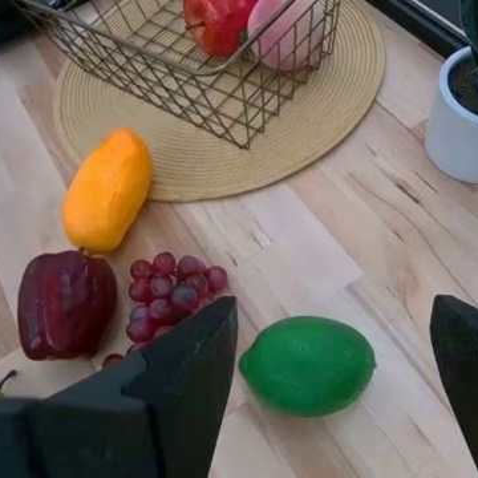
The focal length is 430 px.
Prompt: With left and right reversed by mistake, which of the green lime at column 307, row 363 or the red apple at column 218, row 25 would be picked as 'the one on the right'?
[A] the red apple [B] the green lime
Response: [A]

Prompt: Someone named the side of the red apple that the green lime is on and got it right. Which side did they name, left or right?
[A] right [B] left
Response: [A]

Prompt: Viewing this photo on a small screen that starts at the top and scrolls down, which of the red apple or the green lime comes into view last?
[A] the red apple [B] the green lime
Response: [B]

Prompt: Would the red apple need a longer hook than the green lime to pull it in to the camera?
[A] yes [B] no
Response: [A]

